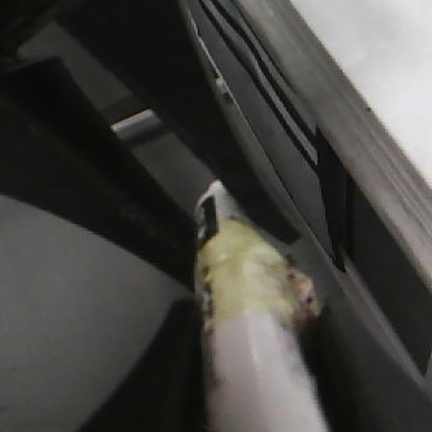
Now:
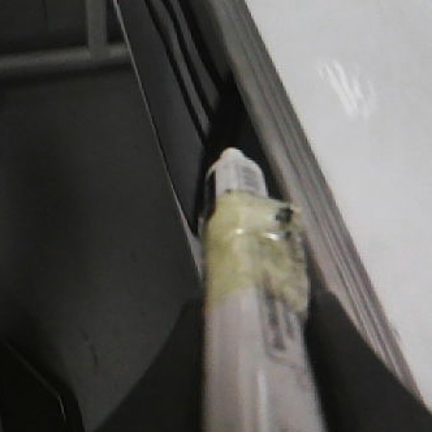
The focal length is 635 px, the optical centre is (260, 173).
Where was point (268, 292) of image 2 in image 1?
moved
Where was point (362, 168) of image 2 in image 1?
out of view
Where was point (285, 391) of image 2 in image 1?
moved
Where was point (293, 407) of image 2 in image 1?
moved
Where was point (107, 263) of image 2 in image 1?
hidden
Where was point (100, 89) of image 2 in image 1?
hidden
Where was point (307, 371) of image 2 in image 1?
on the gripper
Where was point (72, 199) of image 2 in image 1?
hidden
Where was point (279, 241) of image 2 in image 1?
moved
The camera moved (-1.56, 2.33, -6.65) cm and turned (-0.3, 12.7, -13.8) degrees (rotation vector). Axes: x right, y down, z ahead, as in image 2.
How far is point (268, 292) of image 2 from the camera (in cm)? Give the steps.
In image 1: it moved, so can't triangulate
Depth by eye ≈ 9.8 cm
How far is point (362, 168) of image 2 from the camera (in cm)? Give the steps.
In image 1: out of view, so can't triangulate
Depth by eye ≈ 26.5 cm
